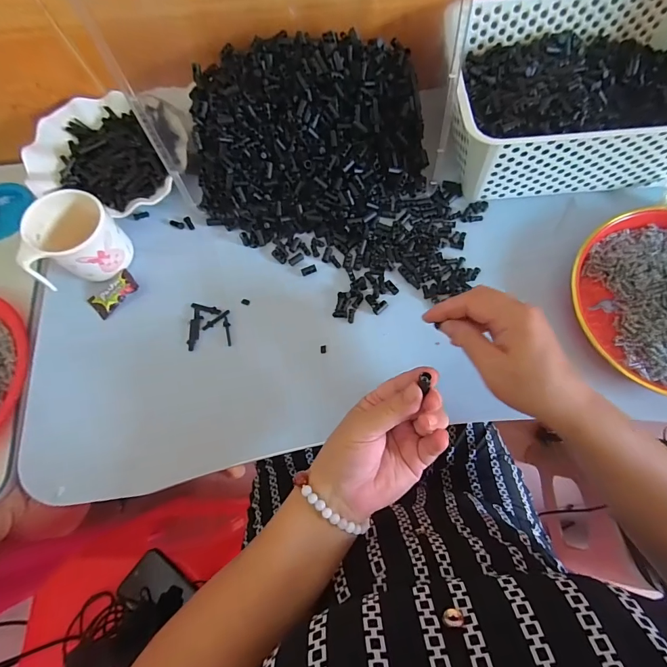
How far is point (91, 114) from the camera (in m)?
0.449
